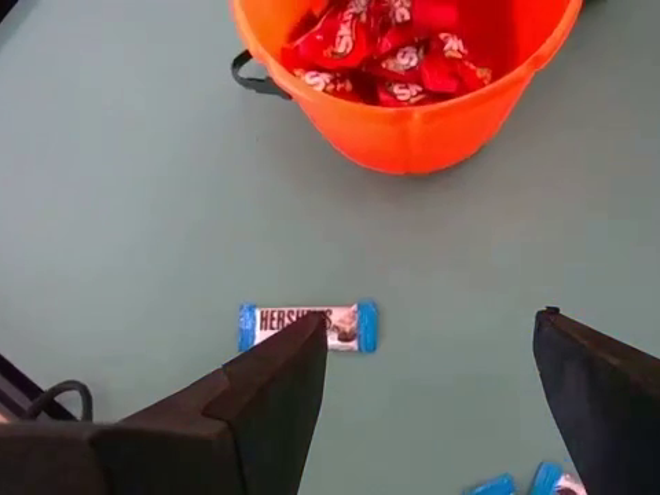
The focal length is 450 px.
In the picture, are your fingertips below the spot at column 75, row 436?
No.

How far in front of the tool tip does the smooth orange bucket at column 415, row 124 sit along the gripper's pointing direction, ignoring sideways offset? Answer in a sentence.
For the fingertips to be even with the smooth orange bucket at column 415, row 124, the arm must advance 113 millimeters.

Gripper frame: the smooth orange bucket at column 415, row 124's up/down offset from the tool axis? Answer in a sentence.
Measured in the wrist cam image, the smooth orange bucket at column 415, row 124's vertical distance from the end effector's aim line is 41 millimeters up.

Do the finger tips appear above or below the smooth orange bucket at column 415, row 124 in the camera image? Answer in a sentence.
The finger tips appear below the smooth orange bucket at column 415, row 124 in the camera image.

